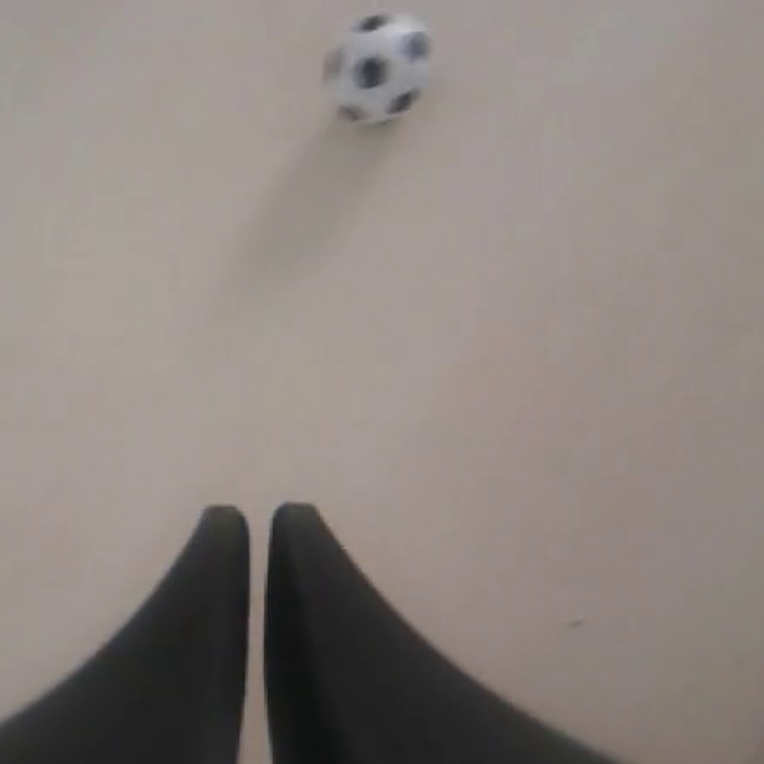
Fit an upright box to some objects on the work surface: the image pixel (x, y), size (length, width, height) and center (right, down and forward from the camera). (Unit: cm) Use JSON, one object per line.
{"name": "black and white ball", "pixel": [380, 69], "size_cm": [3.3, 3.2, 3.6], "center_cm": [0.0, -10.5, 30.7]}

